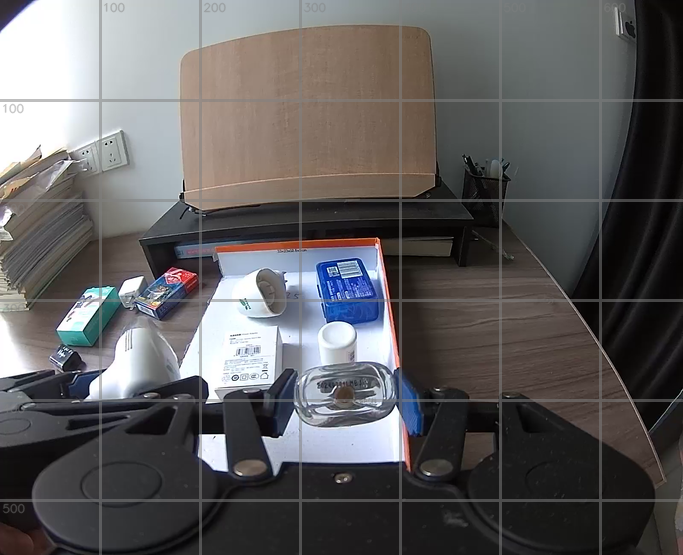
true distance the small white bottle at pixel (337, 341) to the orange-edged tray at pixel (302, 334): 96 mm
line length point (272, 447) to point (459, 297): 283 mm
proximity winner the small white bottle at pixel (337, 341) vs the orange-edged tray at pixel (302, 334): the small white bottle
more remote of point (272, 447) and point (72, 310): point (72, 310)
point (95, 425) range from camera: 85 mm
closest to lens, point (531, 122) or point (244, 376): point (244, 376)
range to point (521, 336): 326 mm
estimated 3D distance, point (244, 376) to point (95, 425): 186 mm
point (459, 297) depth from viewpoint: 388 mm
